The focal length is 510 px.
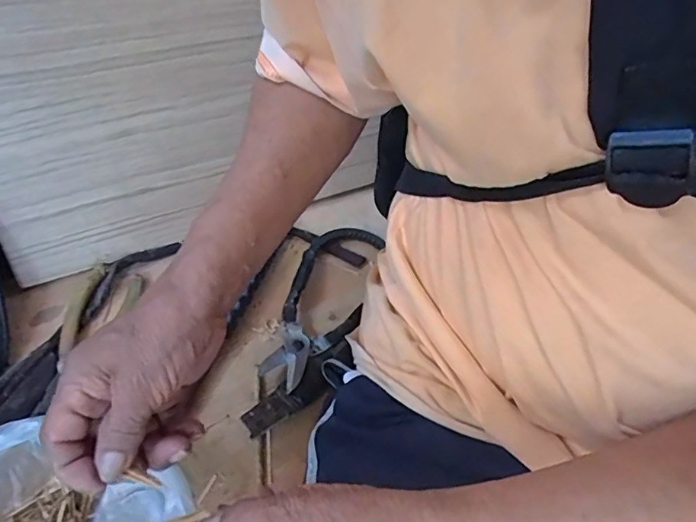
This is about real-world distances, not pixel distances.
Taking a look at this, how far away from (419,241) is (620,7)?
0.626 feet

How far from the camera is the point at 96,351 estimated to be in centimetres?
28.1

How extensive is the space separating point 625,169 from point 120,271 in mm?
450

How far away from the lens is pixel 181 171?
51.1 centimetres

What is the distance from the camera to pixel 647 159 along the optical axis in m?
0.197

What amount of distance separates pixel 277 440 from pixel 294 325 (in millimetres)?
106

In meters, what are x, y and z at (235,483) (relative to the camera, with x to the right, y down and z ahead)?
(-0.087, 0.173, 0.398)

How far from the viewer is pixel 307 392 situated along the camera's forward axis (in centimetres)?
44.2

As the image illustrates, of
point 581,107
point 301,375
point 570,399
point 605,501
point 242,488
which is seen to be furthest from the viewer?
point 301,375

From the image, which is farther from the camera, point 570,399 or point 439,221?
point 439,221

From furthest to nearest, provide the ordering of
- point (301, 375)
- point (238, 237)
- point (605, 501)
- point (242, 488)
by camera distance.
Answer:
point (301, 375) → point (242, 488) → point (238, 237) → point (605, 501)

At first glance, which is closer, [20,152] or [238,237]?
[238,237]

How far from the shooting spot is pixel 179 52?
0.472m

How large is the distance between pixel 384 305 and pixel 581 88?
8.79 inches

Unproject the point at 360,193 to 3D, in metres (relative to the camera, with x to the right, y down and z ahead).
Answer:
(0.015, -0.084, 0.632)

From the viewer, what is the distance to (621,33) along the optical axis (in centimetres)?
17.7

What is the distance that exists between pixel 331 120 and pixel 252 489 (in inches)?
11.21

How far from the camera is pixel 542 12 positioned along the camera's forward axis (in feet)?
0.614

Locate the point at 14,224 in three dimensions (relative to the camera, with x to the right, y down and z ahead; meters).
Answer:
(-0.295, -0.032, 0.449)

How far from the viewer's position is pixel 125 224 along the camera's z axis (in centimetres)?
50.2

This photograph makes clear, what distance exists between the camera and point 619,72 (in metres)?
0.186

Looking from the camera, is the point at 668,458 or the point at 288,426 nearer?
the point at 668,458

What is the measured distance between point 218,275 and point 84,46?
0.889 ft
